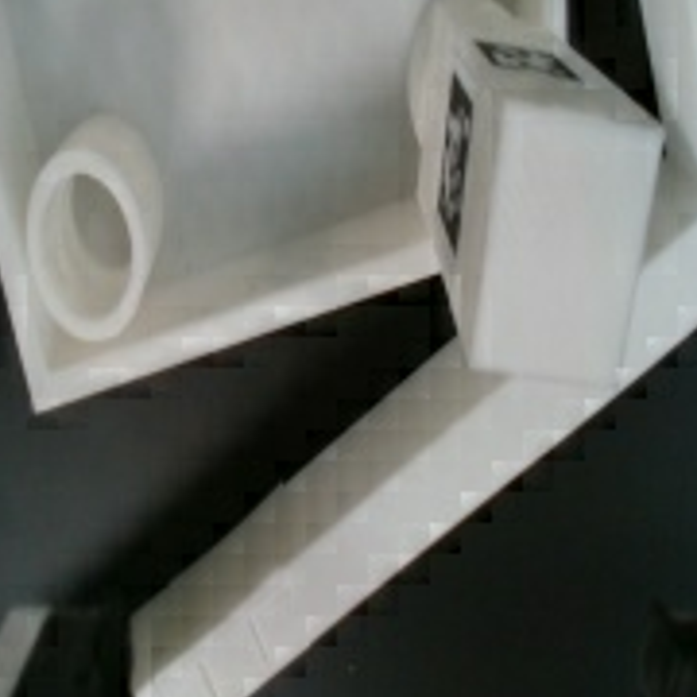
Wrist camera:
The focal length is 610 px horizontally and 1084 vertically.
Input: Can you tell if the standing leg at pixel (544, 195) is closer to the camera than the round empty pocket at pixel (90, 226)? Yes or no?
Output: yes
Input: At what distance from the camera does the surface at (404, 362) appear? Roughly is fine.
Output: 22 cm
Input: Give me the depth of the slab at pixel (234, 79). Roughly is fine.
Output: 19 cm
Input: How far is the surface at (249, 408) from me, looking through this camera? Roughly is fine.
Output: 22 cm
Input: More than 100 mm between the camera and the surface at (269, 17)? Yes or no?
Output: yes
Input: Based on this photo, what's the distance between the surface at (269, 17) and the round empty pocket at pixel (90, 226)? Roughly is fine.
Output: 7 cm
